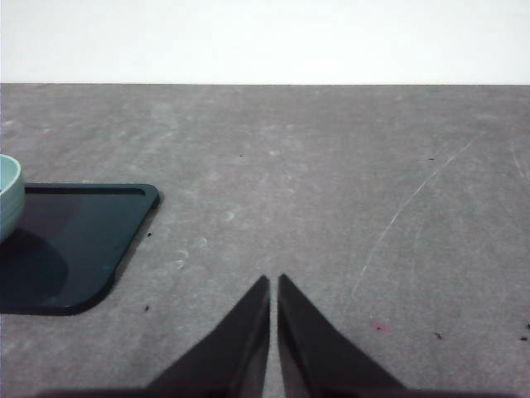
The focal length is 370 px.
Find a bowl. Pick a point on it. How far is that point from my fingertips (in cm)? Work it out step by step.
Where the fingertips would meet: at (274, 287), depth ≈ 12.3 cm
Bowl: at (13, 198), depth ≈ 29.3 cm
Forward = object depth - fingertip depth = 29.3 - 12.3 = 17.0 cm
Right of the fingertips ≈ -20.3 cm
Down from the fingertips ≈ -2.9 cm
Distance = √(forward² + right² + down²) = √(17.0² + (-20.3)² + (-2.9)²) = 26.6 cm
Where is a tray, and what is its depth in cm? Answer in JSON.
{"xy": [65, 249], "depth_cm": 31.1}
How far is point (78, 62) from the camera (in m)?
0.687
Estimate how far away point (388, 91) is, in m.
0.633
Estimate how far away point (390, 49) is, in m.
0.627
